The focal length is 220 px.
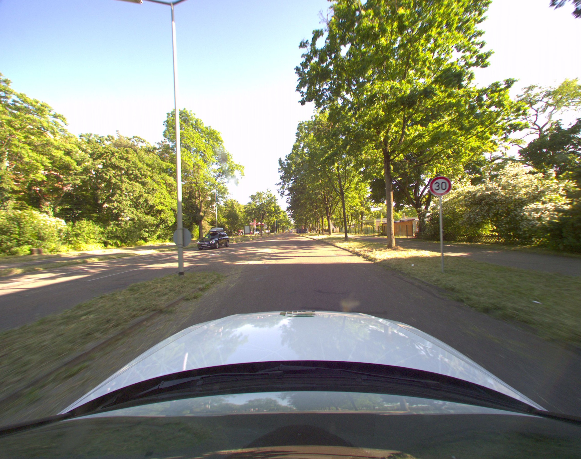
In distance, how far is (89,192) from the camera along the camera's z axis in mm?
26860

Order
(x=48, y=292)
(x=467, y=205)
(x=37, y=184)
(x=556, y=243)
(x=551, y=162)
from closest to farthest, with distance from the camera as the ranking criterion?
(x=48, y=292)
(x=556, y=243)
(x=467, y=205)
(x=551, y=162)
(x=37, y=184)

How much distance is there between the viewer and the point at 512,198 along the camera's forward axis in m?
11.9

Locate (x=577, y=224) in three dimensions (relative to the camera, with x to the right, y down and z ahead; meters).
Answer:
(10.48, -0.15, 8.04)

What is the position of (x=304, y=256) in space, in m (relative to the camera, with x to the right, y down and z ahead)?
(0.58, 1.58, 12.46)

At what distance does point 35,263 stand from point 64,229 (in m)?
9.72

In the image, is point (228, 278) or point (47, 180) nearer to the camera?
point (228, 278)

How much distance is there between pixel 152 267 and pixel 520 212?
1868cm

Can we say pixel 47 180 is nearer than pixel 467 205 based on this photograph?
No

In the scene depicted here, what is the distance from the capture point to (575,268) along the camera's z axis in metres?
6.27

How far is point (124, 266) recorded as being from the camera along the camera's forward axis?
35.7 ft

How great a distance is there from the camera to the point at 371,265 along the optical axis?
902cm

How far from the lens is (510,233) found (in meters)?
12.5

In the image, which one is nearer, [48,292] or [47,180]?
[48,292]

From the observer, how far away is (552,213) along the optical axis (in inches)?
396

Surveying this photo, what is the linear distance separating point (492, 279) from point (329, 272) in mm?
4326

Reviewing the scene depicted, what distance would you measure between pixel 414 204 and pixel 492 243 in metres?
11.7

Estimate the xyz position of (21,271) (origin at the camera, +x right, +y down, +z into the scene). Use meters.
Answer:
(-13.49, 2.11, 10.72)

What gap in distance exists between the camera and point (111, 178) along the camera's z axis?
23.8 meters

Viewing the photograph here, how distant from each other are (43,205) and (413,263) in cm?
3556

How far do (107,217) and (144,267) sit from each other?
88.0ft

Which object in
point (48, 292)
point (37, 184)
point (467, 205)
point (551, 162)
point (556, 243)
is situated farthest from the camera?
point (37, 184)

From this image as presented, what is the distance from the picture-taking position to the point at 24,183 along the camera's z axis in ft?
76.8
